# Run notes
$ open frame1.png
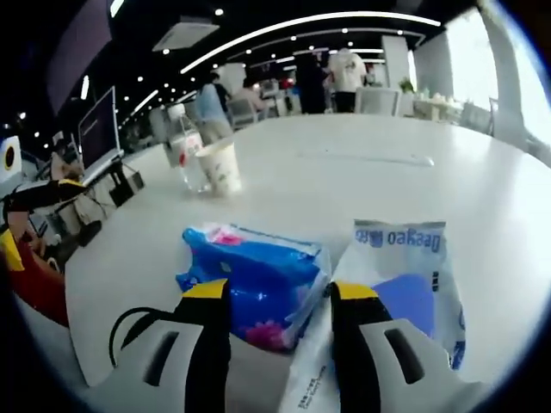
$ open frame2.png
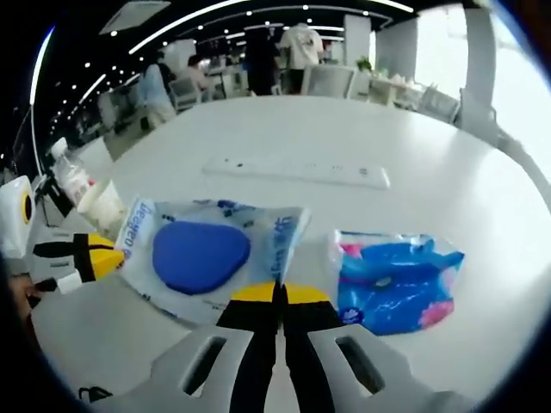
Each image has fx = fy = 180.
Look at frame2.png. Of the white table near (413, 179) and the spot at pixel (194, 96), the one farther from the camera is the spot at pixel (194, 96).
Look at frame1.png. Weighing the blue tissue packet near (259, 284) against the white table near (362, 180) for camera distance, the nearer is the blue tissue packet.
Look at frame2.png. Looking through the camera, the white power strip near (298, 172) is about 27 centimetres away.
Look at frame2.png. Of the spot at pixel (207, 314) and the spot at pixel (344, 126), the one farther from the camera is the spot at pixel (344, 126).
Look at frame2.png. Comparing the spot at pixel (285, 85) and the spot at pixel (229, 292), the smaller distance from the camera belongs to the spot at pixel (229, 292).
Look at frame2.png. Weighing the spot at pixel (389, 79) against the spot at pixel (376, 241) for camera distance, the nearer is the spot at pixel (376, 241).
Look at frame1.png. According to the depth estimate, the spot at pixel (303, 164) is 35 centimetres from the camera.
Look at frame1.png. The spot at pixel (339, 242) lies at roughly 17 centimetres from the camera.
